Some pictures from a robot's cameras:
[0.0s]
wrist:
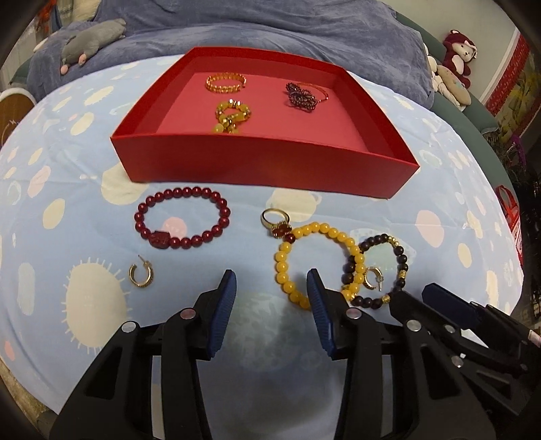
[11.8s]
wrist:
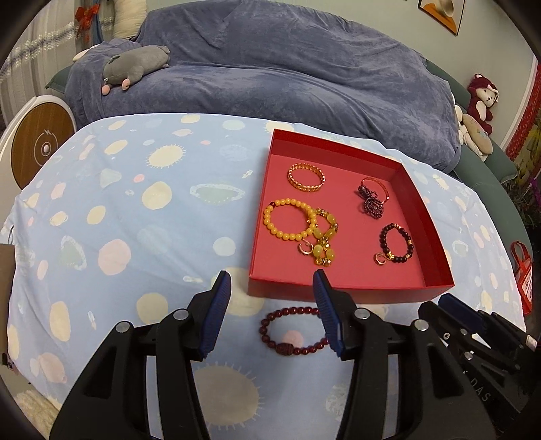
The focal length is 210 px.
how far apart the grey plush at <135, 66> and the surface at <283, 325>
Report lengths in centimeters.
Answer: Somewhere around 114.3 cm.
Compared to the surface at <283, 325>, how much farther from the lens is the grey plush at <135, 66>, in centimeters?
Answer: I'd say 44.8 cm.
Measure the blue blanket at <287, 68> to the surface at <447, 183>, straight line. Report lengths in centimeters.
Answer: approx 97.2 cm
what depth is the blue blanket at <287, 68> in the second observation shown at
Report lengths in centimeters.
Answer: It's roughly 91.9 cm from the lens.
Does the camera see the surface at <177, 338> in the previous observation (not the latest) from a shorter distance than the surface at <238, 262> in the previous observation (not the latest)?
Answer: yep
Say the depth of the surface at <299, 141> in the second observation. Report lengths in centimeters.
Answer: That's 31.2 cm.
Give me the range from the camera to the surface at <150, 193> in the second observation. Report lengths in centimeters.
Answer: About 24.7 cm.
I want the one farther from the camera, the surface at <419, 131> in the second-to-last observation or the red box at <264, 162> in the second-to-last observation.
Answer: It would be the surface at <419, 131> in the second-to-last observation.
